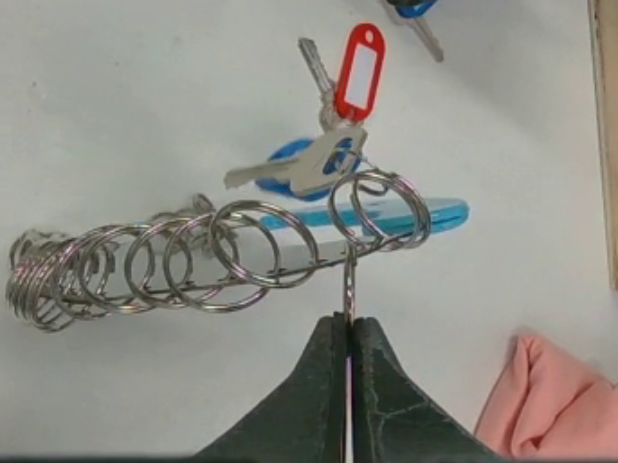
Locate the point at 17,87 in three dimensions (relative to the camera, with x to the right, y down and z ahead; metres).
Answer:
(-0.103, -0.051, 0.258)

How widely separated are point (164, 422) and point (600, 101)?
346 mm

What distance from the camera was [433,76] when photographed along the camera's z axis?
37.5cm

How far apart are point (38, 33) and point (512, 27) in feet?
0.867

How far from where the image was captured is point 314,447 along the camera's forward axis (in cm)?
8.1

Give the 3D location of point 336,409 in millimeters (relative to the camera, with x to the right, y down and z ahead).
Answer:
(4, 24, 94)

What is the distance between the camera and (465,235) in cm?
40.7

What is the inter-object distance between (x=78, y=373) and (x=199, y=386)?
5.5cm

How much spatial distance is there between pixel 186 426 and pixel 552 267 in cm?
27.0

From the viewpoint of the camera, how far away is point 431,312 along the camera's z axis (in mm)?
400

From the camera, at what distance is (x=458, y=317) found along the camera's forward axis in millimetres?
415

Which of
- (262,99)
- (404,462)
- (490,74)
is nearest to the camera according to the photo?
(404,462)

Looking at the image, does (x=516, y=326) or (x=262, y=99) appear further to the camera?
(x=516, y=326)

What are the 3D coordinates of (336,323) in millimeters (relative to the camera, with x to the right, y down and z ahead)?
(6, 19, 141)

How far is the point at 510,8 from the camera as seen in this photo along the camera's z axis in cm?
40.2

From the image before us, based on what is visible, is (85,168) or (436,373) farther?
(436,373)

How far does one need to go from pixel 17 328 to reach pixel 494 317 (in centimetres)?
28.0

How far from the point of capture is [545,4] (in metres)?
0.420

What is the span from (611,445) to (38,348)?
33.1 cm

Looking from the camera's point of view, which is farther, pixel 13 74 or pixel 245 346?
pixel 245 346

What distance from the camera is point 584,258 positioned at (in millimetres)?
485

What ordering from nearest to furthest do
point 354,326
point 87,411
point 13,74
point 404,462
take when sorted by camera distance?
1. point 404,462
2. point 354,326
3. point 13,74
4. point 87,411

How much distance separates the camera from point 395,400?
3.78 inches
